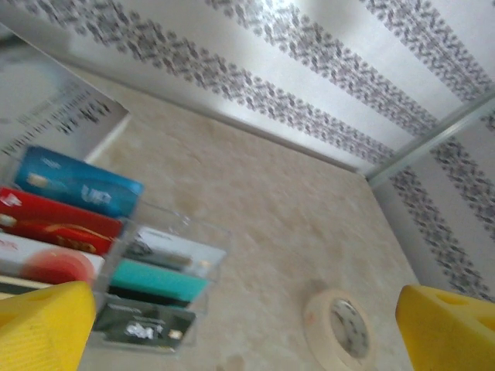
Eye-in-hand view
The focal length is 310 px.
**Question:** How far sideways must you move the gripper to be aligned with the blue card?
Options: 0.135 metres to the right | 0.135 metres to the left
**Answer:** 0.135 metres to the left

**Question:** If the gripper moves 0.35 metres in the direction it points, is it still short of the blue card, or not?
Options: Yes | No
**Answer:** No

